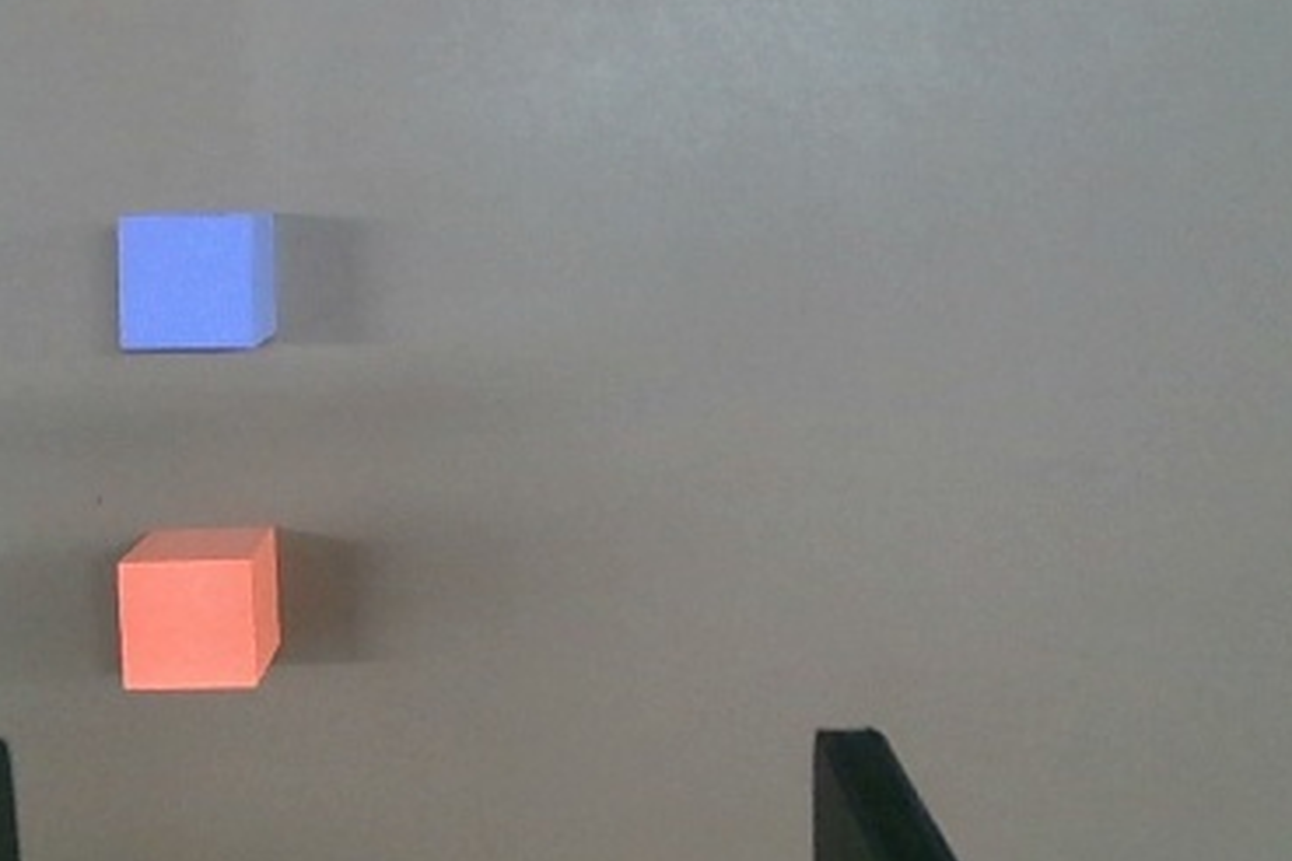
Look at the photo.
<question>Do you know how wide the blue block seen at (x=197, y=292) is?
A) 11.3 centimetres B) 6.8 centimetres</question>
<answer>B</answer>
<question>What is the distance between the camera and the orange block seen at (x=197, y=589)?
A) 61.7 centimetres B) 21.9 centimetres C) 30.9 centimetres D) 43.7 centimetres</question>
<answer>A</answer>
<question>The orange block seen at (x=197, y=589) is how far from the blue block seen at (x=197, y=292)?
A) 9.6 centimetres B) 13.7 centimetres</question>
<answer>B</answer>
